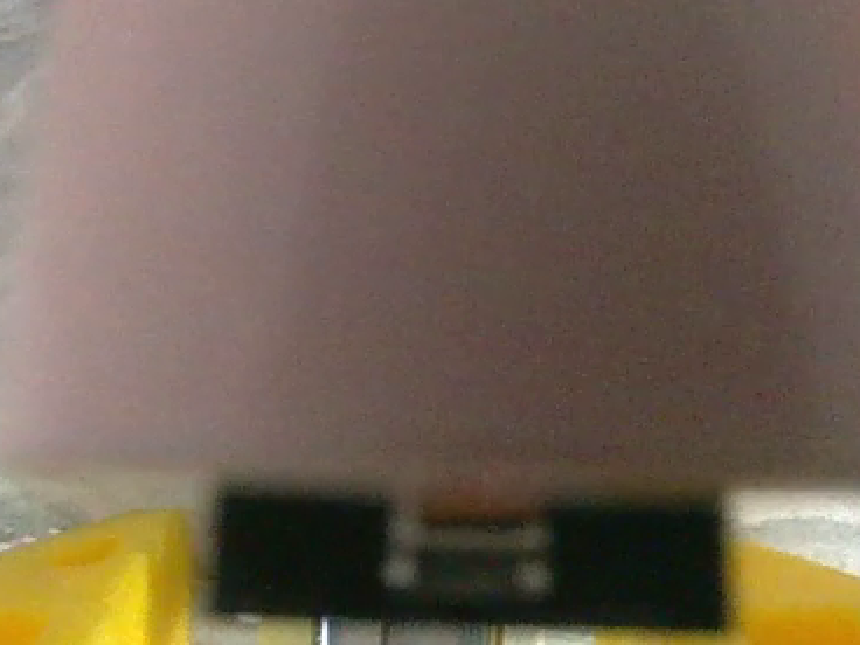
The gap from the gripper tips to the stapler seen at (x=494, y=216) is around 49 millimeters.
